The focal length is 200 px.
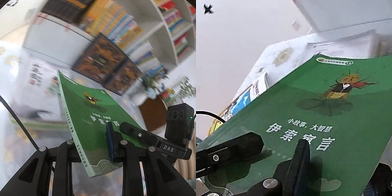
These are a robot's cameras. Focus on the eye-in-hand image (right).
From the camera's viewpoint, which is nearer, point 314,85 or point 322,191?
point 322,191

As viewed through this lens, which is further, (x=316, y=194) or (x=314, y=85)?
(x=314, y=85)

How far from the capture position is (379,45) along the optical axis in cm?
33.2

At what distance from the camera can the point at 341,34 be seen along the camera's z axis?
507 millimetres

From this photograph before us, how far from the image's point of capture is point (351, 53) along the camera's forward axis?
337mm

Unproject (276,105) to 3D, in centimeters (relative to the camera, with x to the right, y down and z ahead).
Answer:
(-1.7, 0.8, 19.4)

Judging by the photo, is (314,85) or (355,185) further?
(314,85)

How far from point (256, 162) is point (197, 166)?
0.047 meters

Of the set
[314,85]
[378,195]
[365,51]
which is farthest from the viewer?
[365,51]

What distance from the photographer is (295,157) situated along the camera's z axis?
98 millimetres

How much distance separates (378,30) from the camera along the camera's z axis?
0.418 m

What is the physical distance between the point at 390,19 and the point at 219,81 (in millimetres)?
1365

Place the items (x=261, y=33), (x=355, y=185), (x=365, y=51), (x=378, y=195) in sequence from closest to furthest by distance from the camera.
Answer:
(x=378, y=195)
(x=355, y=185)
(x=365, y=51)
(x=261, y=33)

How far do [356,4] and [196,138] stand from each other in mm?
1528

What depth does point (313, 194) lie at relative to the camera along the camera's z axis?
3.81 inches

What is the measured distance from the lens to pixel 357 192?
87mm

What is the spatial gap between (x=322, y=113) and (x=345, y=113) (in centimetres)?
2.1

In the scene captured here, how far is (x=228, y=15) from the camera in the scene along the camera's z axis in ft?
4.885

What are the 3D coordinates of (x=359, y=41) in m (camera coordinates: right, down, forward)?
(0.121, -0.107, 0.344)

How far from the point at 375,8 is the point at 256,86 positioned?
1.270ft

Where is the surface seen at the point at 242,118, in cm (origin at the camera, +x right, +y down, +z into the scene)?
(-5.5, 2.1, 20.1)

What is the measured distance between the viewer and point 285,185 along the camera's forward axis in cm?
7.8

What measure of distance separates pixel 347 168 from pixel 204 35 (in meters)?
1.563
